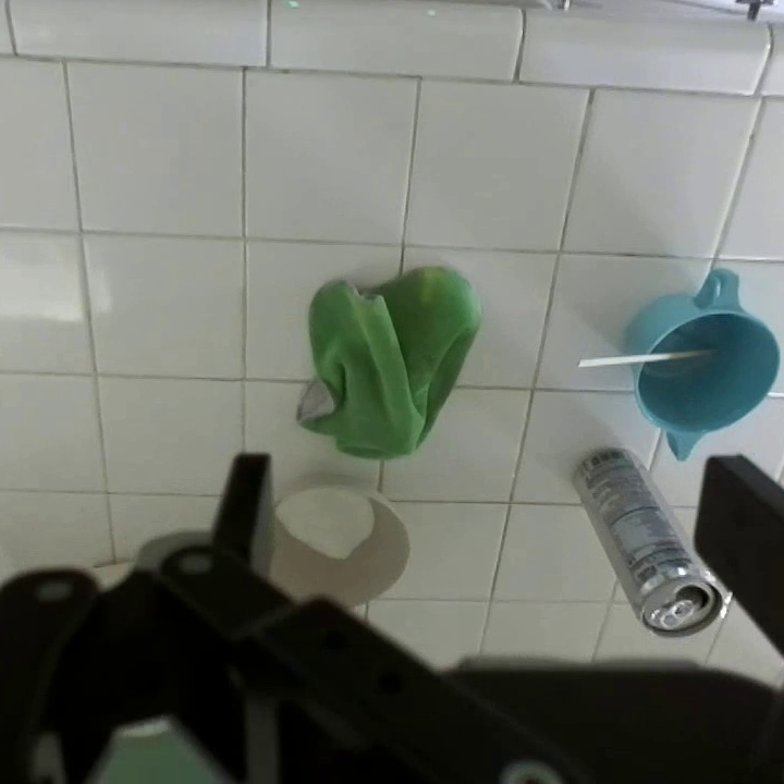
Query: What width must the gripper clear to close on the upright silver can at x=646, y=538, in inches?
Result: about 2.1in
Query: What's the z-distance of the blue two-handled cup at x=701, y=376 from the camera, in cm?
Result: about 59.6cm
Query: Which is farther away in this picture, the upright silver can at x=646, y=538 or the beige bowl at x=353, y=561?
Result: the beige bowl
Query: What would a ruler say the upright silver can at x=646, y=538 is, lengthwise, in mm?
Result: about 155mm
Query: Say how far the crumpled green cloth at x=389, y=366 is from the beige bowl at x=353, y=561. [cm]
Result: about 19.4cm
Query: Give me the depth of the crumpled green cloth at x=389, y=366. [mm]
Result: about 567mm
